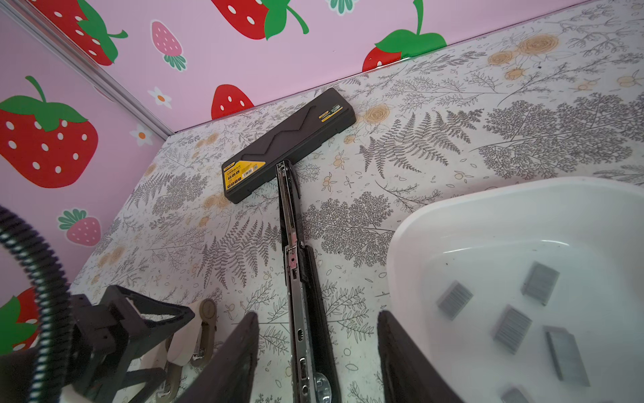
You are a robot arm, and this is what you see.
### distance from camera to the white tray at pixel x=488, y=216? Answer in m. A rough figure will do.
I'd estimate 0.17 meters.

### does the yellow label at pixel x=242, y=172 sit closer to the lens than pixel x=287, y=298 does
no

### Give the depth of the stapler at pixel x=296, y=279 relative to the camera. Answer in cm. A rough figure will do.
24 centimeters from the camera.

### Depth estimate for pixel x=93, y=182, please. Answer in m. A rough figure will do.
The camera is 0.58 meters from pixel x=93, y=182.

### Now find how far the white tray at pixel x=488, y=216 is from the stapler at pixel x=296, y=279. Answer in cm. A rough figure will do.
Just about 18 centimeters.

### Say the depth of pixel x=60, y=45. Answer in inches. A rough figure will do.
It's about 21 inches away.

